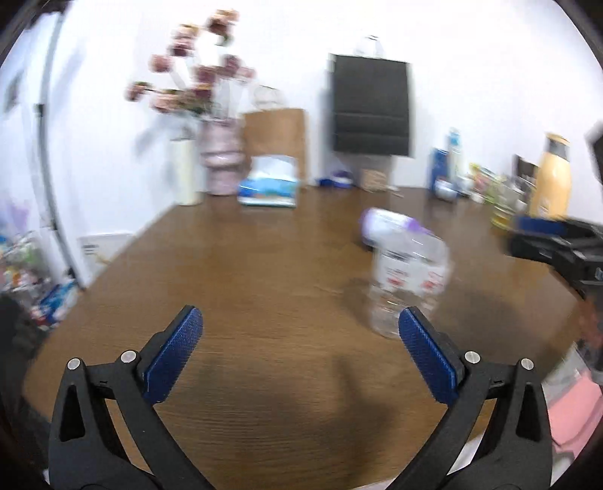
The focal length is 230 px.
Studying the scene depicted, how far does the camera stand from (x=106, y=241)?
813 mm

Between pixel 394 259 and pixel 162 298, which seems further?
pixel 162 298

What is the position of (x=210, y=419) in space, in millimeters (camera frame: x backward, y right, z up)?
(-125, -66, -134)

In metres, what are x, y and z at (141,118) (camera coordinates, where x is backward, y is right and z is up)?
(-0.626, -0.585, 0.447)

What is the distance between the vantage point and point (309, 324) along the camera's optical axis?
0.22m

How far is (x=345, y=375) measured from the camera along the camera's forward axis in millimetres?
166

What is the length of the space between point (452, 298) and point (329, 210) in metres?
0.36

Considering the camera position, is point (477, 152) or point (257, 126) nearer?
point (257, 126)

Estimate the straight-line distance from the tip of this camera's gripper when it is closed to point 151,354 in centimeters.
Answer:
8.6

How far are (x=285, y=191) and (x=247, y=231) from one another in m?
0.16

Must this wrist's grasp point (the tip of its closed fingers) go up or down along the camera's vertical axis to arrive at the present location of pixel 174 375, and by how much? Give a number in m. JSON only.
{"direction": "down", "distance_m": 0.018}

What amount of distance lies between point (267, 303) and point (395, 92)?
0.68m

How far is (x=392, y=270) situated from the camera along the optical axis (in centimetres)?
17.3

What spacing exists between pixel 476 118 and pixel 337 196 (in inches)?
30.83

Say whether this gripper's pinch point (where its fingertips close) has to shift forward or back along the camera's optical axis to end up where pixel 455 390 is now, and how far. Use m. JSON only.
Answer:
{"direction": "back", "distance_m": 0.080}

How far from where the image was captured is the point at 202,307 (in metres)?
0.24

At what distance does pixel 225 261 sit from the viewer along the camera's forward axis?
33.3 centimetres

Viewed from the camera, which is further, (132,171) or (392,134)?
(132,171)

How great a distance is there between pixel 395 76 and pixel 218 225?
0.65 m

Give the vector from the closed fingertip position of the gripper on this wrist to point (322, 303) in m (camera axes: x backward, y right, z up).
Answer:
(-0.121, 0.025, -0.036)

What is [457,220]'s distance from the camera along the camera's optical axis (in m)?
0.49

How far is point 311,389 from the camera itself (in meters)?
0.16

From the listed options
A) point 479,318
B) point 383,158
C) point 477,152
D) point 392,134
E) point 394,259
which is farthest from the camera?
point 477,152

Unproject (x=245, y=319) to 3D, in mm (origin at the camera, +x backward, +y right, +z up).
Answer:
(-227, -57, -83)

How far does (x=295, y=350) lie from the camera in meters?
0.19

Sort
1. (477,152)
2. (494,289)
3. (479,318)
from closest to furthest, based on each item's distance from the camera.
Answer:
(479,318) → (494,289) → (477,152)

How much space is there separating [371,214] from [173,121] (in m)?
0.74
